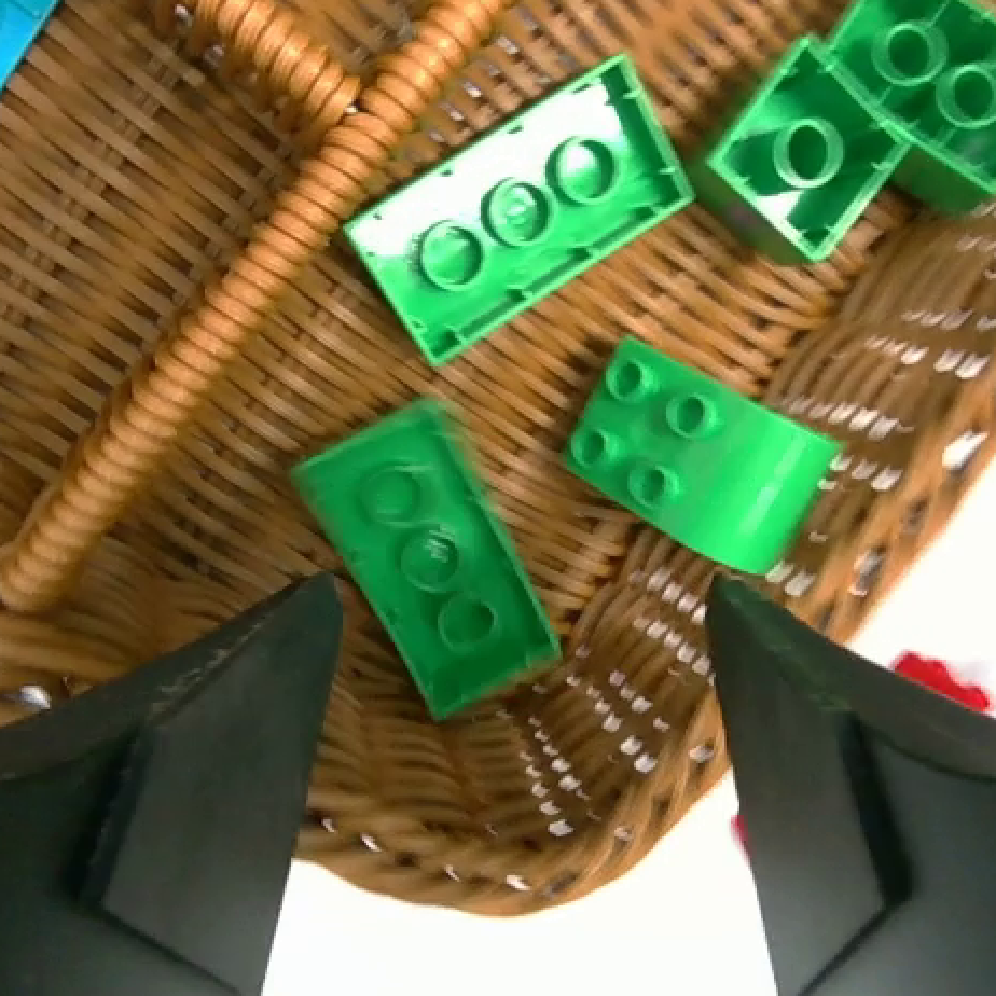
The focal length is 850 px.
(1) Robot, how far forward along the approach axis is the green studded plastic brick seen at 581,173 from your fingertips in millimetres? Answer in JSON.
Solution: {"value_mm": 75}
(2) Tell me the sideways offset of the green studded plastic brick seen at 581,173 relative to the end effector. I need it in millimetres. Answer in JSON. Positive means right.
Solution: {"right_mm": 12}
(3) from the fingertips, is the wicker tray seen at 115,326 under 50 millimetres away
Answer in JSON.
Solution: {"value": false}
